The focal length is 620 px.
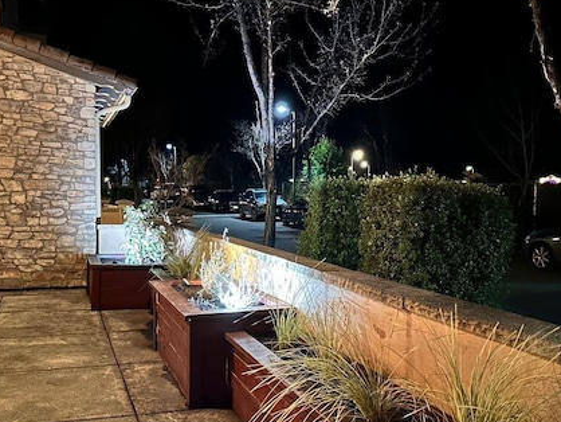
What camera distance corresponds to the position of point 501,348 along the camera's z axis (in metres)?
2.71

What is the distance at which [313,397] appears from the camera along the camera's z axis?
2880 millimetres

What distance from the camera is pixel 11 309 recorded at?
25.4 feet

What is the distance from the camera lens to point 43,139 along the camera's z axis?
913cm

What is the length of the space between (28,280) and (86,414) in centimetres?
548

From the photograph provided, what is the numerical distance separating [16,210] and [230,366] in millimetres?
6019

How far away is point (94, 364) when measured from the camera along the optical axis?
5.39m

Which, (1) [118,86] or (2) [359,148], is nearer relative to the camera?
(1) [118,86]

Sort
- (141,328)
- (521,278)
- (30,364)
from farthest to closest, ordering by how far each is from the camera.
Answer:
(521,278)
(141,328)
(30,364)

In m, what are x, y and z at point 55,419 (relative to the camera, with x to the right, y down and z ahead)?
(-1.51, 1.41, 4.07)

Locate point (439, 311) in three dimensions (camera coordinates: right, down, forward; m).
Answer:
(0.83, 0.52, 3.20)

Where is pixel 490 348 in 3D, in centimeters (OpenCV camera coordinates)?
(96, 63, 281)

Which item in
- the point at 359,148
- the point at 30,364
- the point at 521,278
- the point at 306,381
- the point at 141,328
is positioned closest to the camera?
the point at 306,381

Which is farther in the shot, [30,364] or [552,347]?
[30,364]

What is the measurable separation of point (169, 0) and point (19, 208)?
16.1 ft

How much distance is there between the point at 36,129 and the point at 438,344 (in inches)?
301

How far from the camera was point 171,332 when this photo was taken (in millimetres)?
4847

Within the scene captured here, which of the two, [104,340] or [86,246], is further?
[86,246]

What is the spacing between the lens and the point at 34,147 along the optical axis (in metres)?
9.08

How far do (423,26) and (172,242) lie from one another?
7426 millimetres

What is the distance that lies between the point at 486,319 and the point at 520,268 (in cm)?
1130

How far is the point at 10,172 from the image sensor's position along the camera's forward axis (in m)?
8.96

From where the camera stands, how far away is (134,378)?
5.00 m
